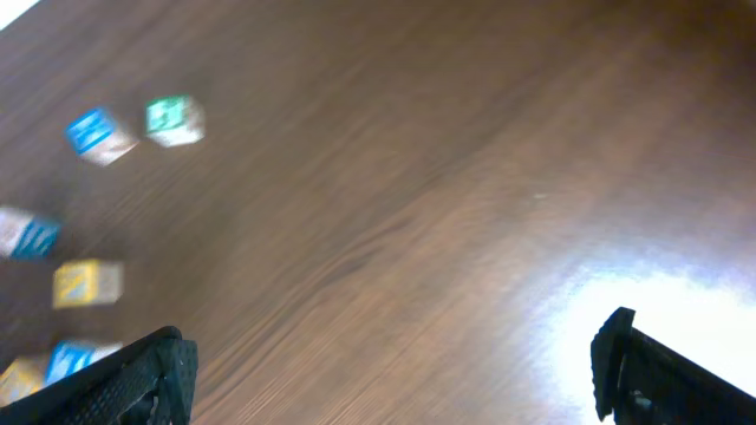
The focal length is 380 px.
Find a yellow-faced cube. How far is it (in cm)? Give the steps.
Pixel: (88, 281)
Endpoints: (88, 260), (88, 305)
Size in pixels = 305 - 260 = 45 px
Real size ≈ 3.5 cm
Depth = focal length · real size / size in pixels = 380 · 3.5 / 45 = 29.6 cm
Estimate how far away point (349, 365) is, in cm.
31.1
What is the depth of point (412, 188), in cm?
33.6
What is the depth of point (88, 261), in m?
0.34
